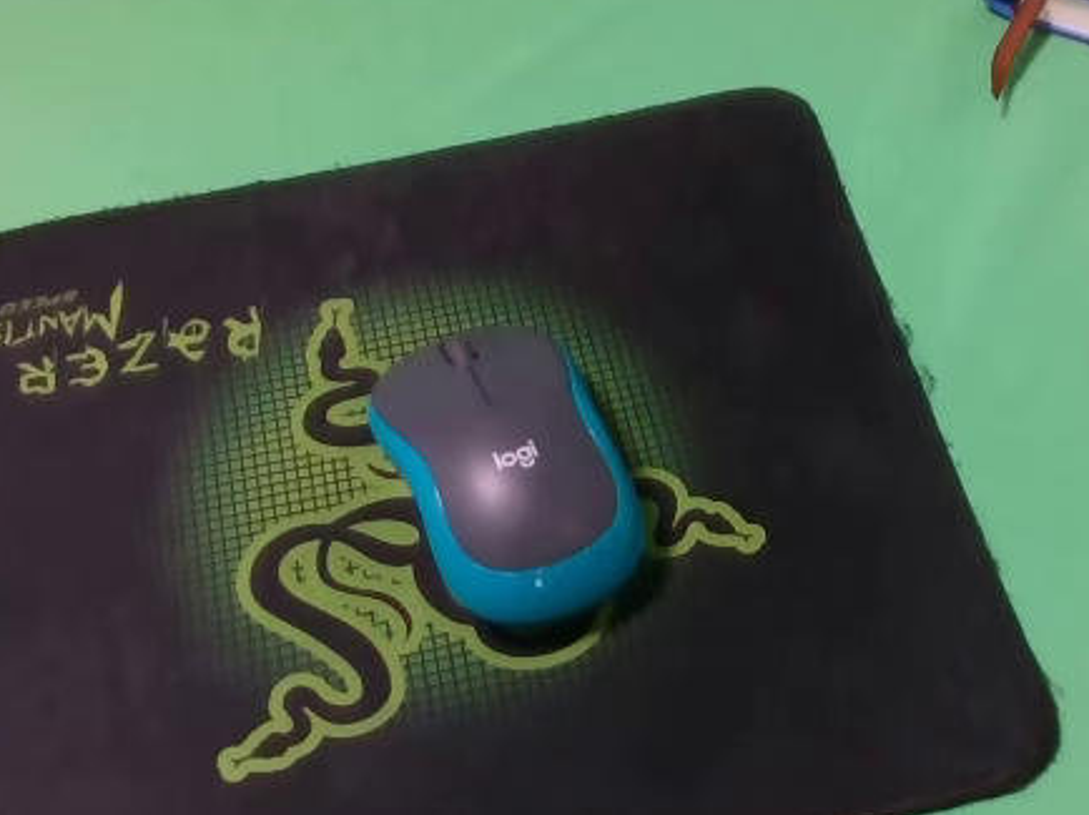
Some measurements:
What would you say the width of the teal-blue mouse is? Roughly is fine. If something is missing from the image, reply missing. 0.05m
